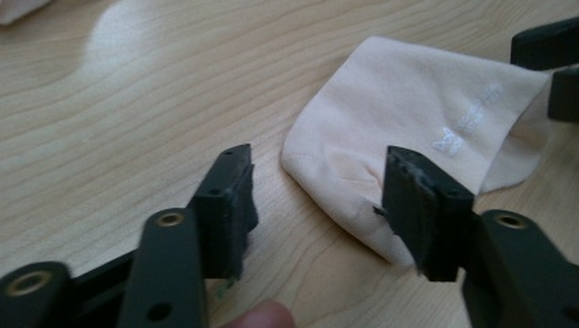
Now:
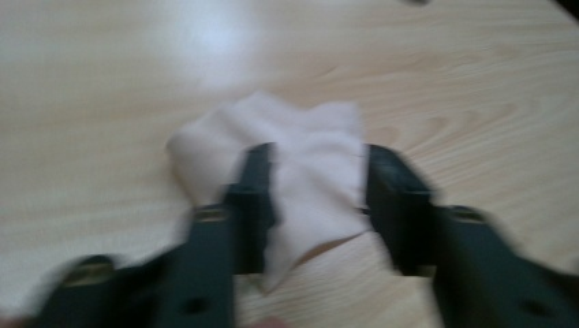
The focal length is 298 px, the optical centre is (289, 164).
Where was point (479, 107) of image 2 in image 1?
out of view
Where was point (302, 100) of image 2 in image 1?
out of view
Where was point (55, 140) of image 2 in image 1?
out of view
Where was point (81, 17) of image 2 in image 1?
out of view
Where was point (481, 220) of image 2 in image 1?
on the gripper
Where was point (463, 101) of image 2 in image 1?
out of view
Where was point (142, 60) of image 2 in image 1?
out of view
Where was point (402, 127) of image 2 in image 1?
out of view
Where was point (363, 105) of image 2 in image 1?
out of view
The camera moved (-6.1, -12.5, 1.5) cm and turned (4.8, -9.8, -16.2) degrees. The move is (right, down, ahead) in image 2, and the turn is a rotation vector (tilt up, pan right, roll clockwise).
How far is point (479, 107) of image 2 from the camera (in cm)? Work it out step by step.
In image 1: out of view, so can't triangulate
Estimated depth: about 24.1 cm
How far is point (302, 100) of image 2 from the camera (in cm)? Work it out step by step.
In image 1: out of view, so can't triangulate
Estimated depth: about 19.5 cm
